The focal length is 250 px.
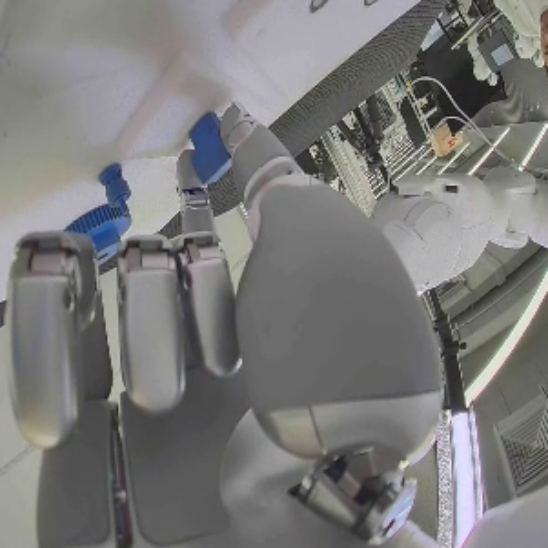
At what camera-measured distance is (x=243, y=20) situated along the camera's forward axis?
7.8 cm

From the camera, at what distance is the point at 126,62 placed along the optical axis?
0.200 feet

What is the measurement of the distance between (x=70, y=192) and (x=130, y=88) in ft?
0.210

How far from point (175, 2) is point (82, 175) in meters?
0.086

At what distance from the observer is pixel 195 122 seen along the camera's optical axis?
0.125 meters

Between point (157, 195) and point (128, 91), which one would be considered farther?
point (157, 195)

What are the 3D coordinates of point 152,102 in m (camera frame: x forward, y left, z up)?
(0.089, 0.054, 0.059)

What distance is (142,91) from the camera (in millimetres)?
79

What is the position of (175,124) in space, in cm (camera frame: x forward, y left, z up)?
(11.6, 5.3, 6.4)

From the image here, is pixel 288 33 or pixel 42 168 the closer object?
pixel 42 168

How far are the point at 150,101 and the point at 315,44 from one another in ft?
0.368

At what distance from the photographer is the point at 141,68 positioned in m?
0.068

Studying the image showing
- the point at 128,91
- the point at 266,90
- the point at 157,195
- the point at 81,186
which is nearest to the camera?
the point at 128,91

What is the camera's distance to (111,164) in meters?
0.109

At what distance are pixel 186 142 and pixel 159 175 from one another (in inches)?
1.55

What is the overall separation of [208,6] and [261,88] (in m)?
0.086

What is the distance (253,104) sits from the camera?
157 millimetres

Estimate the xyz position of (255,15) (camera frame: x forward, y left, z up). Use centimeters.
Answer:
(7.9, 0.6, 8.6)

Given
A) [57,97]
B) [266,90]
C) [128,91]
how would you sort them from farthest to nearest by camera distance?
[266,90] → [128,91] → [57,97]

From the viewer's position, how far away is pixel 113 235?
156 millimetres

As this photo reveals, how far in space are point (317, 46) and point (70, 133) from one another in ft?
0.504

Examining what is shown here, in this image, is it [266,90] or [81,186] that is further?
[266,90]

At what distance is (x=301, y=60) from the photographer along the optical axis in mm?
142
